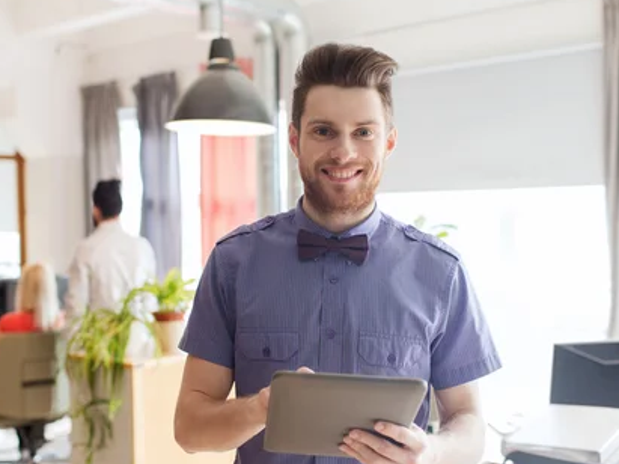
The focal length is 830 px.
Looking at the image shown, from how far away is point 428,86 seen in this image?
19.1 feet

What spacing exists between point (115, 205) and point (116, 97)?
3597mm

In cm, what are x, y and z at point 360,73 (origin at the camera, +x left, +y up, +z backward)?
(-9, 28, -149)

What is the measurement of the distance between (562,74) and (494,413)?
9.09 feet

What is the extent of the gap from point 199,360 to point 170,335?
249cm

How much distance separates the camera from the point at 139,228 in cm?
783

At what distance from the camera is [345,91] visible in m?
1.49

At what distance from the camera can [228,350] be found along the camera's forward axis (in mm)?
1557

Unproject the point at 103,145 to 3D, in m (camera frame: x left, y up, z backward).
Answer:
(2.01, 0.84, -8.03)

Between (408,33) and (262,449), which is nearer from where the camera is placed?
(262,449)

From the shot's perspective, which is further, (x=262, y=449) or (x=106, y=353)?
(x=106, y=353)

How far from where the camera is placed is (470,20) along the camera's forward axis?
562cm

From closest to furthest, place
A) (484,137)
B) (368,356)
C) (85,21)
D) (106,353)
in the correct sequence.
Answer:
1. (368,356)
2. (106,353)
3. (484,137)
4. (85,21)

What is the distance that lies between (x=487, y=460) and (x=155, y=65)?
18.9 ft

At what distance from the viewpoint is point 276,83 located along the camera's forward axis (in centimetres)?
642

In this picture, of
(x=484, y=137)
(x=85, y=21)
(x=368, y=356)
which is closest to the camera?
(x=368, y=356)

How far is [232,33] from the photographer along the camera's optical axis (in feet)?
23.0

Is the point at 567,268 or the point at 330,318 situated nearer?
the point at 330,318

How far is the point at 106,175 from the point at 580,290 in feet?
15.0

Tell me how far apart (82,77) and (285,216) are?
23.8 feet

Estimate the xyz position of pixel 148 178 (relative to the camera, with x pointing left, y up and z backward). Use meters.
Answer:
(1.48, 0.49, -7.57)

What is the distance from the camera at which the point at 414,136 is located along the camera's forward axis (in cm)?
594

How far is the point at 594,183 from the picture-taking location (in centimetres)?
512
